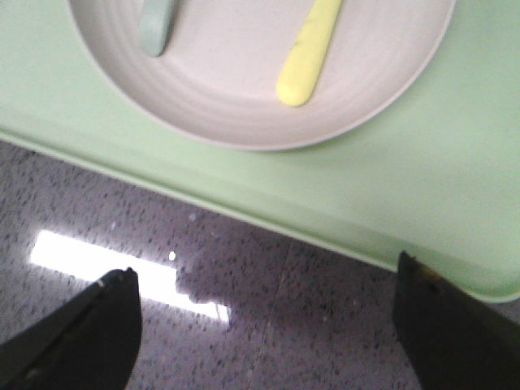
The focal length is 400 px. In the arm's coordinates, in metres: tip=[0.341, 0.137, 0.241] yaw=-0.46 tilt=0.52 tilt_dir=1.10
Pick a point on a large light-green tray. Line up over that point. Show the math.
Large light-green tray: pixel (423, 180)
Spot straight below the gripper: (266, 272)
Gap right in the image ≈ 0.097 m
Gap up in the image ≈ 0.052 m
Image right, in the arm's axes = (cos(yaw), sin(yaw)) = (cos(-0.46), sin(-0.46)) = (0.896, -0.444)
Image up, in the arm's axes = (-sin(yaw), cos(yaw)) = (0.444, 0.896)
Move = gap right · image right + gap up · image up = 0.097 · (0.896, -0.444) + 0.052 · (0.444, 0.896) = (0.110, 0.004) m
Target = tip + move = (0.341, 0.137) + (0.110, 0.004) = (0.451, 0.141) m
Length of the move = √(0.110² + 0.004²) = 0.110 m
Lined up to begin with (within 0.02 m)? 0.110 ≥ 0.02, so no
